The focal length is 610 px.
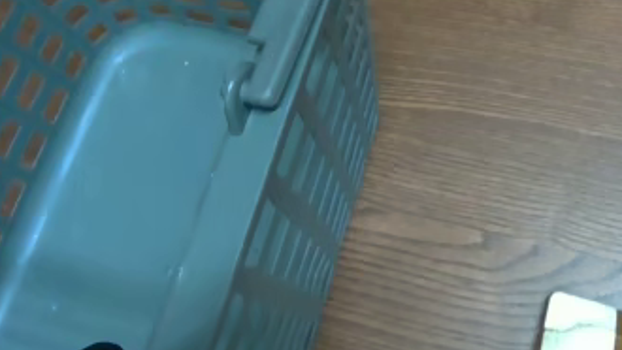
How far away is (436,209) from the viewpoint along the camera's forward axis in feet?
1.425

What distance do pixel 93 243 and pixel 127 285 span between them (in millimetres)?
41

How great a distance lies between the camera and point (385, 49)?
1.591 feet

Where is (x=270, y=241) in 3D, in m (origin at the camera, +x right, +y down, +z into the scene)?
(-0.014, 0.025, 0.239)

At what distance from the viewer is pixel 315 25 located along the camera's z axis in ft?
0.617

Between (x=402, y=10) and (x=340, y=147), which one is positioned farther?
(x=402, y=10)

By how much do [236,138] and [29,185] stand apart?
347mm

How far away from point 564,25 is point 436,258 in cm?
21.0

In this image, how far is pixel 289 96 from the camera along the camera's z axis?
7.04 inches

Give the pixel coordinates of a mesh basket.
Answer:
(10,49)

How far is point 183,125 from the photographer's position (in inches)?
19.23

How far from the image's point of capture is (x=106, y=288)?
1.507 ft

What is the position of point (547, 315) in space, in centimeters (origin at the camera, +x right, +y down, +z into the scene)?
(15.4, 9.2, 38.1)

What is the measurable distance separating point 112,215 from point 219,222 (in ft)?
1.081

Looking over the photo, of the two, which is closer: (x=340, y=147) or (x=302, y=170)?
(x=302, y=170)

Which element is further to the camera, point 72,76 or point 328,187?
point 72,76

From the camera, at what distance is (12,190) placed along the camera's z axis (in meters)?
0.460

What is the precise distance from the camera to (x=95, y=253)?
469mm
